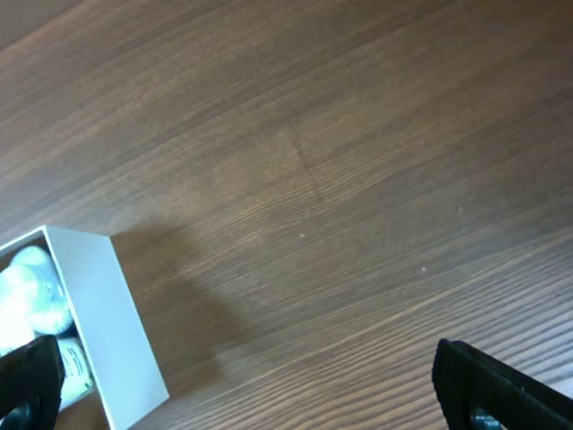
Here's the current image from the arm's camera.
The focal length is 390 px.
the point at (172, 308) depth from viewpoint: 15.8in
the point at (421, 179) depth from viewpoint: 15.5in
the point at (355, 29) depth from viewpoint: 16.7in
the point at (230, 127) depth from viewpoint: 16.7in
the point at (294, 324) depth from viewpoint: 15.2in
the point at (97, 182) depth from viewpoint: 17.0in
